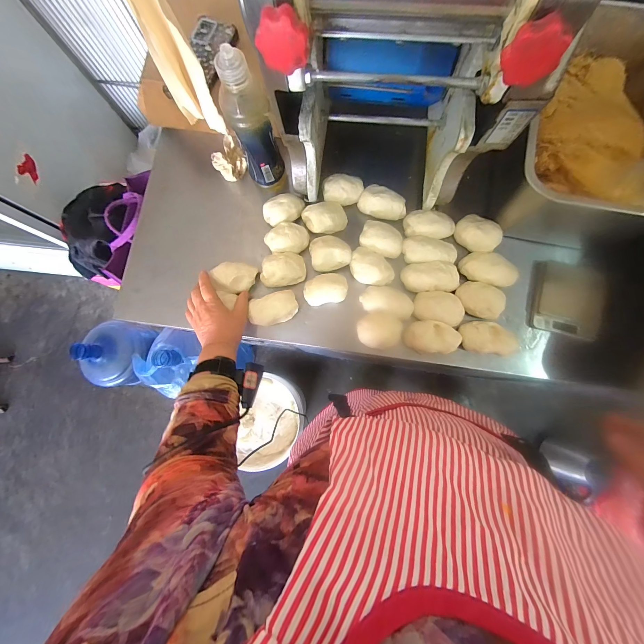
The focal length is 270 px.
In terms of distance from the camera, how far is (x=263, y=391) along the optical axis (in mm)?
950

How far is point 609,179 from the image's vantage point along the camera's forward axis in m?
0.362

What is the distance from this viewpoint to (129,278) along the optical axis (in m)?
0.540

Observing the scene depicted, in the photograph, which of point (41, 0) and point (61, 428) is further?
point (61, 428)

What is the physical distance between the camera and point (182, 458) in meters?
0.305

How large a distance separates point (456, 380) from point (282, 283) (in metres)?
1.066

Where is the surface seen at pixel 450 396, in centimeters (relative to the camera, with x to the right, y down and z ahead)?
(59.0, 34.4, 125.3)

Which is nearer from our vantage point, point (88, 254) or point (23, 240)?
point (88, 254)

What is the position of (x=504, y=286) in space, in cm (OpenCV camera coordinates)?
(32.4, -6.3, 48.4)

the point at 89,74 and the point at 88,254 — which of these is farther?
the point at 89,74

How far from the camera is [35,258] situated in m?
1.304

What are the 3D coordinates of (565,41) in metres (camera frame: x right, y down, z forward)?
(0.187, -0.215, 0.210)

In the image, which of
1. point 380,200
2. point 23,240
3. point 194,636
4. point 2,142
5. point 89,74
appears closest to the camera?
point 194,636

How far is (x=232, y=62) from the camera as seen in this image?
347 millimetres

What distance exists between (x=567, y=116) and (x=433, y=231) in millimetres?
256

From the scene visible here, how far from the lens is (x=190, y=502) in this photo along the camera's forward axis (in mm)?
215

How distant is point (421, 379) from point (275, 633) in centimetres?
122.4

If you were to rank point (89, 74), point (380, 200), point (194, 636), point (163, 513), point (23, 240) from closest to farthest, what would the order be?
1. point (194, 636)
2. point (163, 513)
3. point (380, 200)
4. point (89, 74)
5. point (23, 240)

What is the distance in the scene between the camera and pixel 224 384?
15.74 inches

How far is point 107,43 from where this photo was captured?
0.856 meters

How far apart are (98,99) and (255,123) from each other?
100.0 centimetres

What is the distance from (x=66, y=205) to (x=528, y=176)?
4.053 ft

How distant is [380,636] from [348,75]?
0.445 meters
